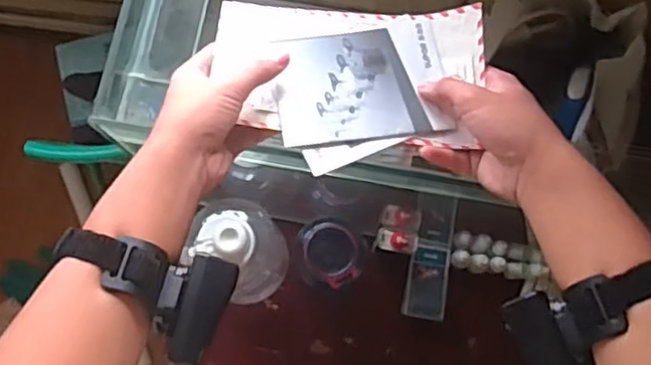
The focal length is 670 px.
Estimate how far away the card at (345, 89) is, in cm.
54.7
